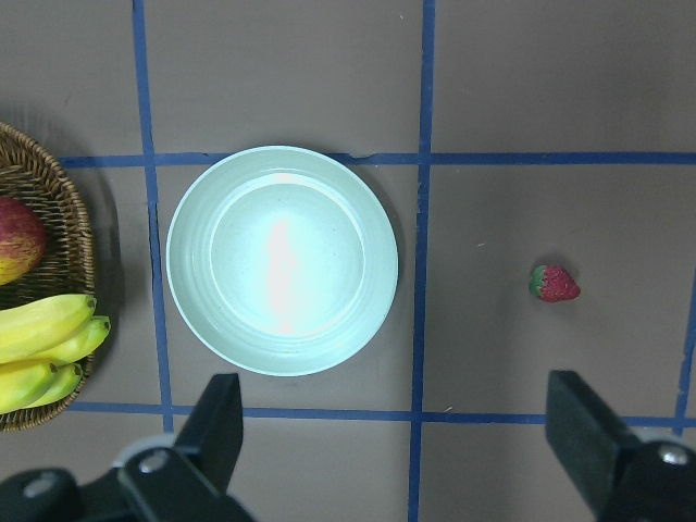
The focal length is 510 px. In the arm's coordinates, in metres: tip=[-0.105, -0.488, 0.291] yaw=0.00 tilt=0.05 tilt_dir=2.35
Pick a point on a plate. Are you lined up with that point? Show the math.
Plate: at (284, 263)
Going straight down, the gripper lands at: (389, 250)
Error right in the picture ≈ -0.091 m
Error up in the picture ≈ -0.012 m
Picture right, in the arm's axes = (cos(yaw), sin(yaw)) = (cos(0.00), sin(0.00)) = (1.000, 0.000)
Picture up, in the arm's axes = (-sin(yaw), cos(yaw)) = (0.000, 1.000)
Move = error right × picture right + error up × picture up = -0.091 × (1.000, 0.000) + (-0.012) × (0.000, 1.000) = (-0.091, -0.012) m
Goal = tip + move = (-0.105, -0.488) + (-0.091, -0.012) = (-0.196, -0.500) m
Length of the move = √((-0.091)² + (-0.012)²) = 0.092 m
Lined up (within 0.02 m)? 0.092 ≥ 0.02, so no
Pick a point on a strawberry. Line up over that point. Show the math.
Strawberry: at (551, 283)
Going straight down, the gripper lands at: (389, 250)
Error right in the picture ≈ 0.132 m
Error up in the picture ≈ -0.027 m
Picture right, in the arm's axes = (cos(yaw), sin(yaw)) = (cos(0.00), sin(0.00)) = (1.000, 0.000)
Picture up, in the arm's axes = (-sin(yaw), cos(yaw)) = (0.000, 1.000)
Move = error right × picture right + error up × picture up = 0.132 × (1.000, 0.000) + (-0.027) × (0.000, 1.000) = (0.132, -0.027) m
Goal = tip + move = (-0.105, -0.488) + (0.132, -0.027) = (0.027, -0.515) m
Length of the move = √(0.132² + (-0.027)²) = 0.135 m
Lined up already (within 0.02 m)? 0.135 ≥ 0.02, so no
